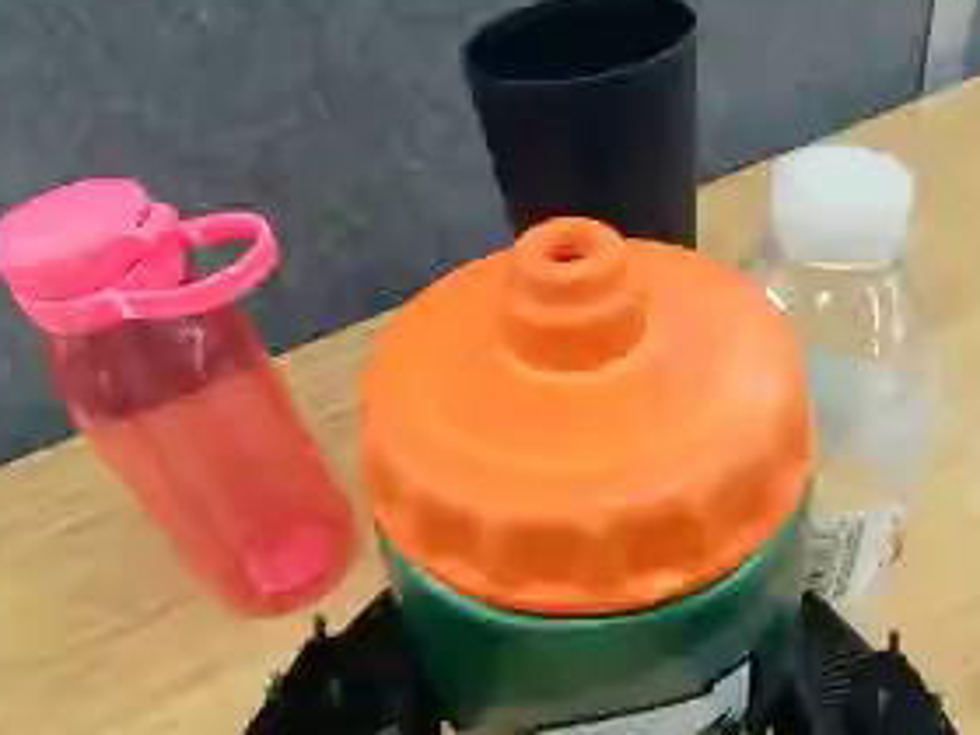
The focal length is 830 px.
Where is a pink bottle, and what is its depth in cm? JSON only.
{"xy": [162, 372], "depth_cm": 26.1}
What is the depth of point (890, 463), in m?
0.184
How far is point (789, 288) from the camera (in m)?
0.169
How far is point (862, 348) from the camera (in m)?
0.170
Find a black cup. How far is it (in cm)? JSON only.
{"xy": [589, 43], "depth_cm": 33.1}
